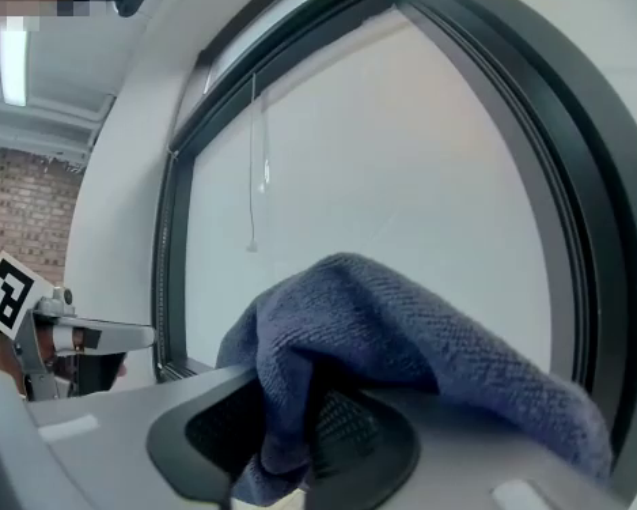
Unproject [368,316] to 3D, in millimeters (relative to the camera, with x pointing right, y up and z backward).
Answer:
(19, -23, -75)

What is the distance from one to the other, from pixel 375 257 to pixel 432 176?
0.422ft

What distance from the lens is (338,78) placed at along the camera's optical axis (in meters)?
0.352

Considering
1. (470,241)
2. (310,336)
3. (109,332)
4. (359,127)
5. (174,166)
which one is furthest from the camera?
(174,166)

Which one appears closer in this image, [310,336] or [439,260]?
[310,336]

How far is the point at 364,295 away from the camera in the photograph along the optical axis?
0.076m

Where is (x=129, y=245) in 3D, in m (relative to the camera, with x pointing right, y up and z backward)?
(-0.598, 0.040, -0.500)

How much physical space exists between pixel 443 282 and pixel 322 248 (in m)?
0.172

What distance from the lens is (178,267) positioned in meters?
0.558

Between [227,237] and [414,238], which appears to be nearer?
[414,238]

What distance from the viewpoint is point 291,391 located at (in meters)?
0.073

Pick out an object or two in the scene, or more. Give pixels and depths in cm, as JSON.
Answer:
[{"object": "cloth", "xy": [397, 346], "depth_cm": 7.2}]

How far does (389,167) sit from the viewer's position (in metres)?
0.279

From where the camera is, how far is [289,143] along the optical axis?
1.297 ft

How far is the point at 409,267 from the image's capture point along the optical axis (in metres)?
0.248

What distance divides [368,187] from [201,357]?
56.9 cm

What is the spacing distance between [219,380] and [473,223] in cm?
27.6

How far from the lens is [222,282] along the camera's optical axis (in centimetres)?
45.1
